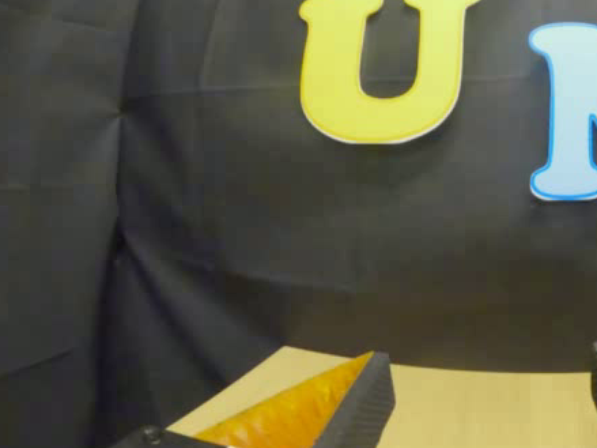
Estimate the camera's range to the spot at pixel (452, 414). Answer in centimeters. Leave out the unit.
61.4
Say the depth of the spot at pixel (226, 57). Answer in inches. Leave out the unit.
34.1
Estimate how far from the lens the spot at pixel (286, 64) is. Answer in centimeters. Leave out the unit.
80.7
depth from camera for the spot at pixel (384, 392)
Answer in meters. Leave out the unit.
0.145
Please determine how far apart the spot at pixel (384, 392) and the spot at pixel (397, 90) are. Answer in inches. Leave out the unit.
26.7
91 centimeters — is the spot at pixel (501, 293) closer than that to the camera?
Yes
